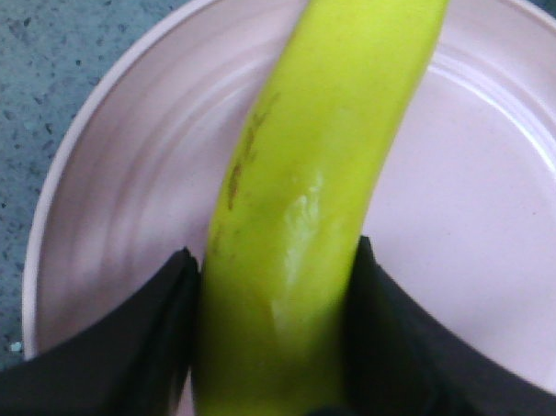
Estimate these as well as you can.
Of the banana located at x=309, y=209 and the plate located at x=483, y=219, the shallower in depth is the banana.
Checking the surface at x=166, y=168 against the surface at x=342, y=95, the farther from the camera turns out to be the surface at x=166, y=168.
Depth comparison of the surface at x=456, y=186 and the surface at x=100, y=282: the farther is the surface at x=456, y=186.
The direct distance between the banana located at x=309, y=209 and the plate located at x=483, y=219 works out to 0.08 m.
